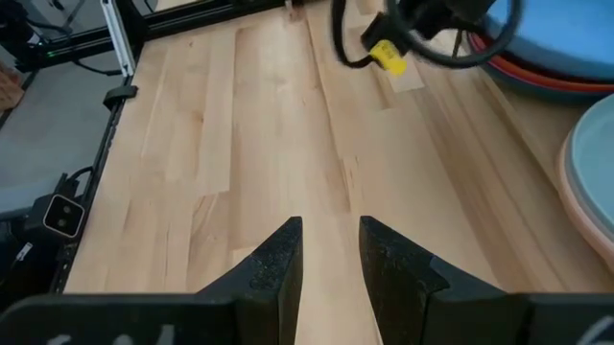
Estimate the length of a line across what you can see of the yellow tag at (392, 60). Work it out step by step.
True size ≈ 3.5 cm
Endpoints: (376, 44), (403, 71)
Size in pixels = √((403 − 376)² + (71 − 44)²) = 38 px
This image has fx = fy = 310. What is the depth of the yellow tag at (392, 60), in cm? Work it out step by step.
Distance = focal length × true size / size in pixels = 310 × 3.5 / 38 = 28.6 cm
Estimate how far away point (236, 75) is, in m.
0.51
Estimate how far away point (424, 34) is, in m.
0.27
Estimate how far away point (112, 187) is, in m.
0.42
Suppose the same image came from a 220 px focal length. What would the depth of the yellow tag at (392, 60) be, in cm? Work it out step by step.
Distance = focal length × true size / size in pixels = 220 × 3.5 / 38 = 20.3 cm
